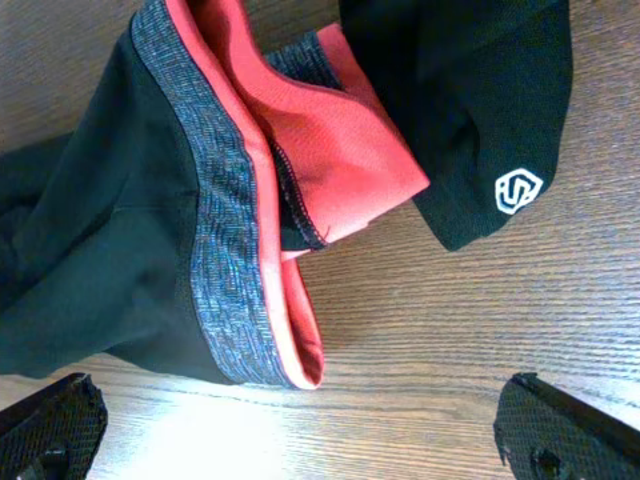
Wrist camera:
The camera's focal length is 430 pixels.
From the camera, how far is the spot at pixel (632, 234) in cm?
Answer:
16.1
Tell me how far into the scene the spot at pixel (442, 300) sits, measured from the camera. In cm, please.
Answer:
19.5
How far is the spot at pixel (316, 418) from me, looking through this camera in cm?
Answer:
23.6
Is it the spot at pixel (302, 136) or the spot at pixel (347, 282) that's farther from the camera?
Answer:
spot at pixel (347, 282)
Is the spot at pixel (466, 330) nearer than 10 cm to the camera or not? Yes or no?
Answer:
no
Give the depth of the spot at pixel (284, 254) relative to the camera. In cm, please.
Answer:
18.1
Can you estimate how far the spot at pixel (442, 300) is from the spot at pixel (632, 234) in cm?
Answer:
7.4
